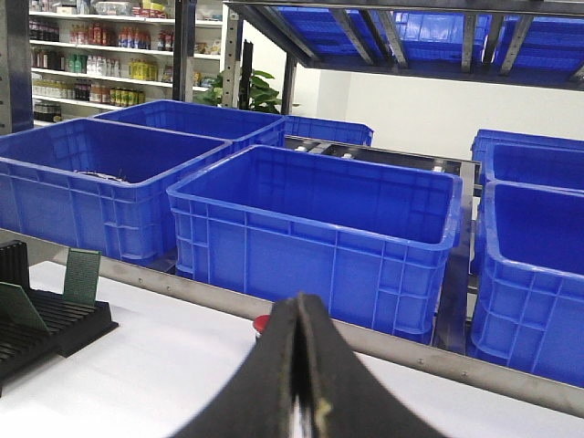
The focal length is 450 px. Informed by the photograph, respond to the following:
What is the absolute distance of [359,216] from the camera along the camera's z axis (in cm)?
91.0

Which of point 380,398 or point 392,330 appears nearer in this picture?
point 380,398

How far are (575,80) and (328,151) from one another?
134.3 centimetres

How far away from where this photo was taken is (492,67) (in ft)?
6.98

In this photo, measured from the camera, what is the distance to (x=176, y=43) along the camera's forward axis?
4.989 ft

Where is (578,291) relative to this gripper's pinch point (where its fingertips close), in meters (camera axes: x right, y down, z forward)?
(0.328, 0.063, 0.402)

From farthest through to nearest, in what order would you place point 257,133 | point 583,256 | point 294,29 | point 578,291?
point 294,29
point 257,133
point 583,256
point 578,291

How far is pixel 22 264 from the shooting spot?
2.214 ft

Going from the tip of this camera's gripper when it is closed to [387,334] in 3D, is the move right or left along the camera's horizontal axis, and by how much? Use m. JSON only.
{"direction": "right", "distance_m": 0.133}

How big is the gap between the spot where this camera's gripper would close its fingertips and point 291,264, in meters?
0.54

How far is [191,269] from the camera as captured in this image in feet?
2.39

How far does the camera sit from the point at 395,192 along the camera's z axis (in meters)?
0.87

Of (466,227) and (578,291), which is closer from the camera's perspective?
(578,291)

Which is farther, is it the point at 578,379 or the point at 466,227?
the point at 466,227

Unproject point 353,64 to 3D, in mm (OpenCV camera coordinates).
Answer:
(343, -769, 2402)

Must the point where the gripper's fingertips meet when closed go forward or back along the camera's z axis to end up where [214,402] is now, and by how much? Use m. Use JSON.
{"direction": "back", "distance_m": 0.046}

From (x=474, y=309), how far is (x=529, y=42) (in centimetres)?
147.3

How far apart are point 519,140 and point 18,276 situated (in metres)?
1.61

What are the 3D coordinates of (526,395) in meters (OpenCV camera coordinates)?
(0.299, 0.236, 0.573)

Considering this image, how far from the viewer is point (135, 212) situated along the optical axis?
729 millimetres

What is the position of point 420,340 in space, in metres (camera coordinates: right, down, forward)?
(0.180, 0.181, 0.621)

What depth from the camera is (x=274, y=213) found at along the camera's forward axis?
637 mm

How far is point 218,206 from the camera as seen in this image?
66.0cm

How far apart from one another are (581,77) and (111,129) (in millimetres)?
1989

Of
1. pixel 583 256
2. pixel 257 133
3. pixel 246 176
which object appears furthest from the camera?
pixel 257 133

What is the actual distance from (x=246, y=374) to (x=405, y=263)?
0.53 m

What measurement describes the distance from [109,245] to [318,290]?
14.89 inches
